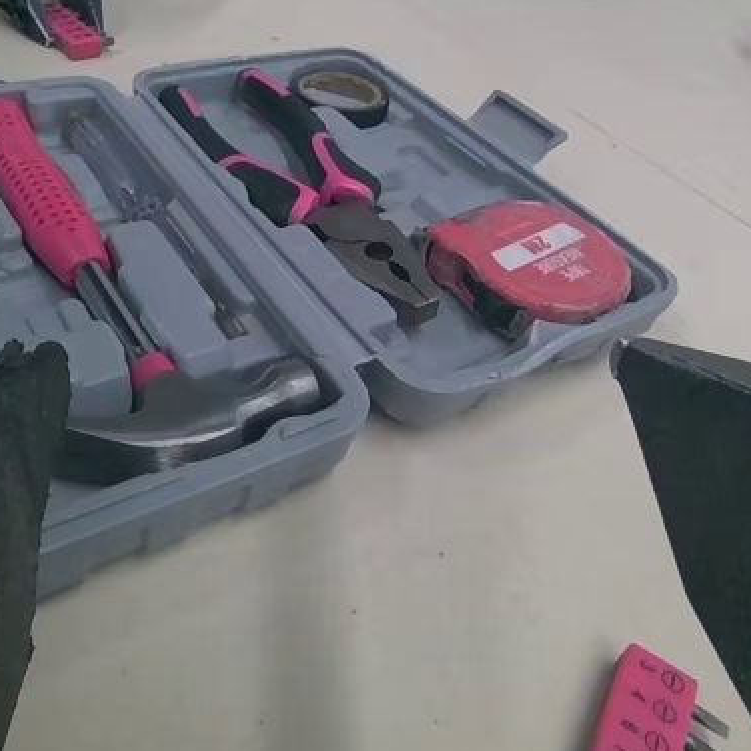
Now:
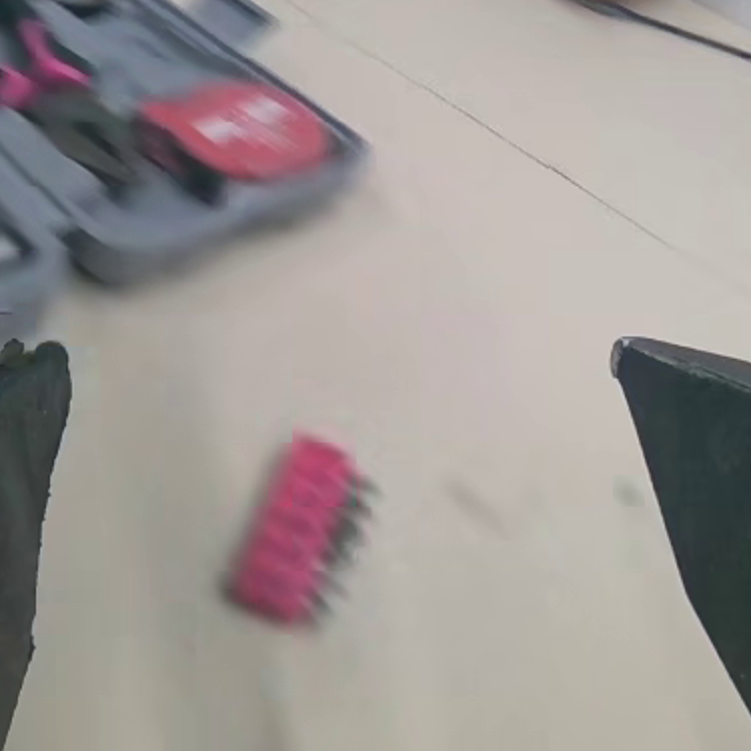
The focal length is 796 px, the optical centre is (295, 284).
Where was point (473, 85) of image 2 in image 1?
out of view
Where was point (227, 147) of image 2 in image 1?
[522, 276]
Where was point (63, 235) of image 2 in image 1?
[359, 368]
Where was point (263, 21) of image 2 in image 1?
[547, 133]
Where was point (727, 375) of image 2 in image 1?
on the gripper
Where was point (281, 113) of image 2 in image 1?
[576, 238]
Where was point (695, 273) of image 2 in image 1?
out of view
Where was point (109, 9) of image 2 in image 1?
[388, 118]
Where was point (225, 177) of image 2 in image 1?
[521, 310]
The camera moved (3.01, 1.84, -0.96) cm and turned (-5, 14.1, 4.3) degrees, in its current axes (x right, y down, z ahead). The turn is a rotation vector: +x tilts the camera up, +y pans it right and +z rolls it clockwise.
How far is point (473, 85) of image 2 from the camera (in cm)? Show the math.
In image 1: out of view, so can't triangulate
Depth by eye ≈ 39.2 cm
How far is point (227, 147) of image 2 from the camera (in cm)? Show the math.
In image 1: (522, 276)
Lens distortion: small
With the camera's turn undone = (522, 276) rotated by (5, -14.1, -4.3) degrees = (317, 198)
Parallax in x = 317 - 227 = 90 px
Pixels from centre = 317 - 295 = 22 px
Depth = (focal length · move right - pixels from centre · move ahead) / parallax = (796 · 3.01 - 22 · (-0.96)) / 90 = (2395.96 - (-21.12)) / 90 = 2417.08 / 90 = 26.9 cm
